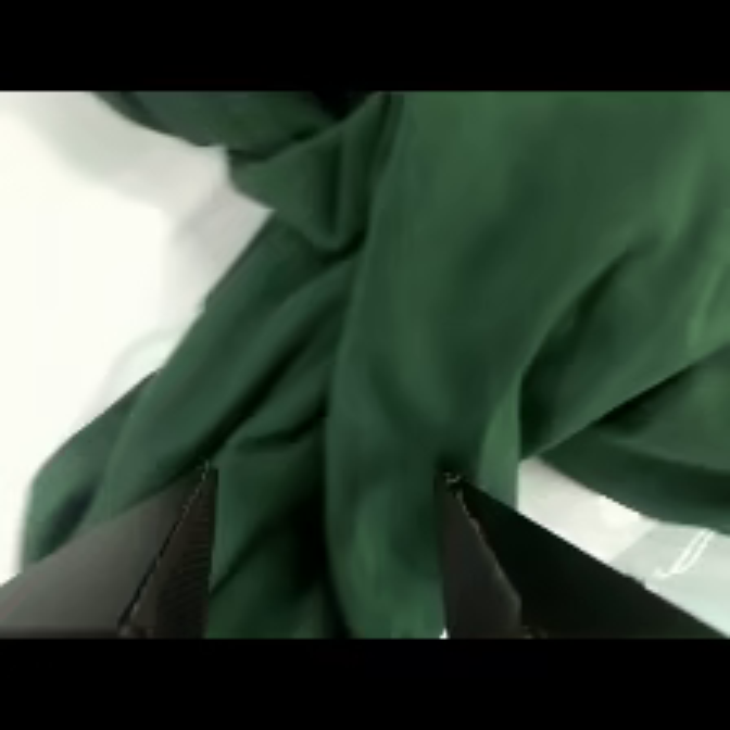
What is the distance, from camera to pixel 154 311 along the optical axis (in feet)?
0.71

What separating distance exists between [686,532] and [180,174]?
212 mm

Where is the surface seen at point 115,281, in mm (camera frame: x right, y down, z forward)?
(-61, -26, 213)

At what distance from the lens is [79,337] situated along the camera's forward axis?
0.698 ft

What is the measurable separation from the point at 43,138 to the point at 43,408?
0.07m

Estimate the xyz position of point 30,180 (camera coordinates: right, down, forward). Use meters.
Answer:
(-0.080, -0.051, 0.203)

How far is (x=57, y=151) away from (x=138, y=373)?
62mm

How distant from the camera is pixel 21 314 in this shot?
0.681ft

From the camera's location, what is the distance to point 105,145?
8.14 inches

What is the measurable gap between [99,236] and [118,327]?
2.5cm

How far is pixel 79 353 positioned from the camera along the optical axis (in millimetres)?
214

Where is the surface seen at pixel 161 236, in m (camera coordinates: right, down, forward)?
(-0.049, -0.039, 0.214)

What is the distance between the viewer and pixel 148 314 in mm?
217

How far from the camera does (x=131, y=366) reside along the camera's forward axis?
21.8 centimetres

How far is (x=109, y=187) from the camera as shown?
209 mm

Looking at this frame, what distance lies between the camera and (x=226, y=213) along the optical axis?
0.22 m

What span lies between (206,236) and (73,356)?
4.9 centimetres

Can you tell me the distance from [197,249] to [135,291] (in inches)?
0.81
